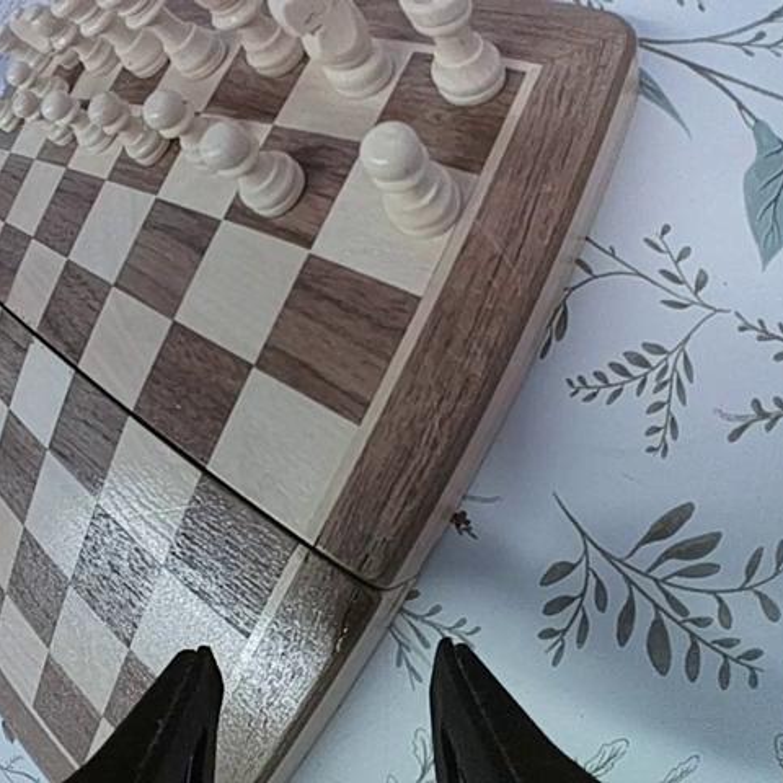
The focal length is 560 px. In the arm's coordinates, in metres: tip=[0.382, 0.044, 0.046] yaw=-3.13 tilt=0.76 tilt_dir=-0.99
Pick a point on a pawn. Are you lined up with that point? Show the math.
Pawn: pixel (421, 194)
Going straight down, the gripper lands at: (362, 646)
Offset right in the picture ~ 0.023 m
Offset up in the picture ~ 0.089 m
Picture right, in the arm's axes = (cos(yaw), sin(yaw)) = (cos(-3.13), sin(-3.13)) = (-1.000, -0.012)
Picture up, in the arm's axes = (-sin(yaw), cos(yaw)) = (0.012, -1.000)
Move = offset right * picture right + offset up * picture up = 0.023 * (-1.000, -0.012) + 0.089 * (0.012, -1.000) = (-0.022, -0.089) m
New position = tip + move = (0.382, 0.044) + (-0.022, -0.089) = (0.360, -0.045) m
Length of the move = sqrt((-0.022)**2 + (-0.089)**2) = 0.092 m
Lined up (within 0.02 m)? 0.092 >= 0.02, so no
